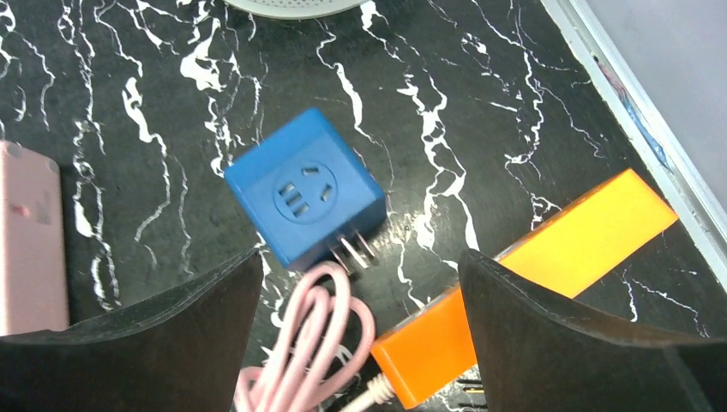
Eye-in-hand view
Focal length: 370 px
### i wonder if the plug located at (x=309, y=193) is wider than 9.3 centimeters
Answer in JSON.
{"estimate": false}

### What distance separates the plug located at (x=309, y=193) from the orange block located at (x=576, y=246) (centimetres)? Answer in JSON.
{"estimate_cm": 12.7}

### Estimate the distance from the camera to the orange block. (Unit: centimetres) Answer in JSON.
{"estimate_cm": 17.1}

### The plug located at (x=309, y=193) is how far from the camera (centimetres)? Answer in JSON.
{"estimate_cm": 17.6}

